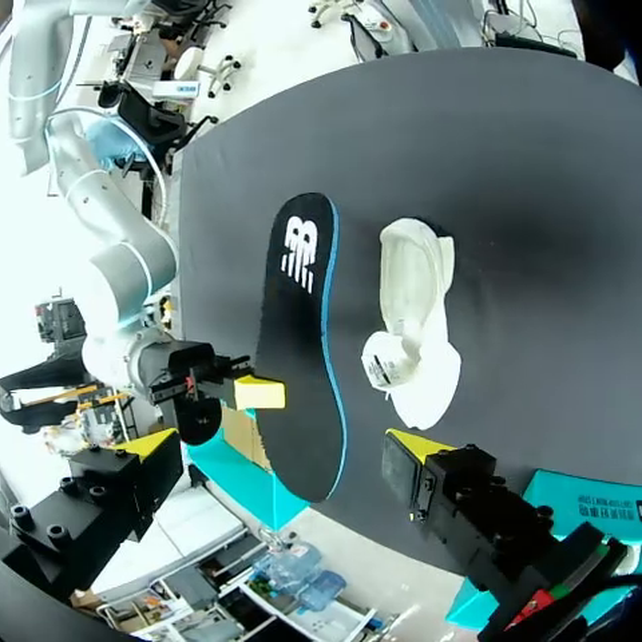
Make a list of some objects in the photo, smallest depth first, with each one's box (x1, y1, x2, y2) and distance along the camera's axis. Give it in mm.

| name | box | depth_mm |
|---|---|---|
| black shoe insole | [254, 194, 346, 502] | 216 |
| black office chair | [98, 82, 218, 217] | 1647 |

